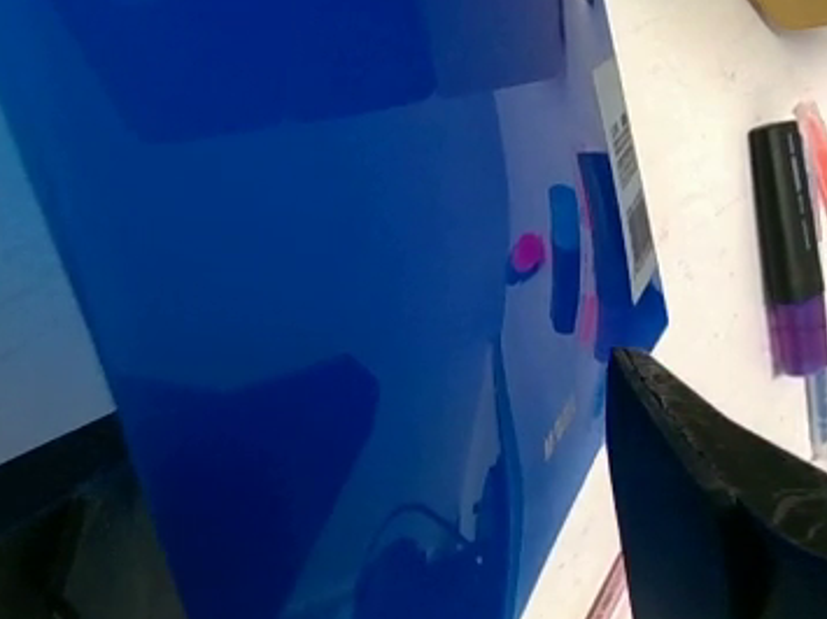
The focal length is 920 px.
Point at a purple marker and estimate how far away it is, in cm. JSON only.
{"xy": [779, 173], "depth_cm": 36.9}
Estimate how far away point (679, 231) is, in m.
0.345
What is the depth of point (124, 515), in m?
0.092
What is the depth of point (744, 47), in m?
0.368
